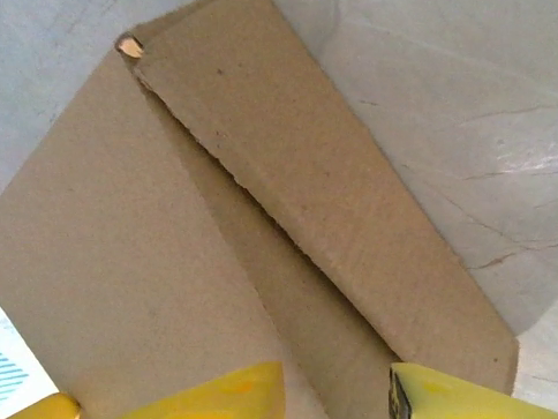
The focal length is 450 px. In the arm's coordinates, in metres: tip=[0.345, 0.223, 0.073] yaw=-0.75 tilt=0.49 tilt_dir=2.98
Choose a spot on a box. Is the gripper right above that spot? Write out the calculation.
Box: pixel (212, 164)
Where the gripper would land: (381, 287)
Offset right in the image ≈ -0.038 m
Offset up in the image ≈ 0.032 m
Image right, in the arm's axes = (cos(yaw), sin(yaw)) = (cos(-0.75), sin(-0.75)) = (0.732, -0.682)
Image up, in the arm's axes = (-sin(yaw), cos(yaw)) = (0.682, 0.732)
Move = offset right × image right + offset up × image up = -0.038 × (0.732, -0.682) + 0.032 × (0.682, 0.732) = (-0.006, 0.049) m
New position = tip + move = (0.345, 0.223) + (-0.006, 0.049) = (0.339, 0.272) m
Length of the move = √((-0.006)² + 0.049²) = 0.049 m
Lined up (within 0.02 m)? 0.049 ≥ 0.02, so no
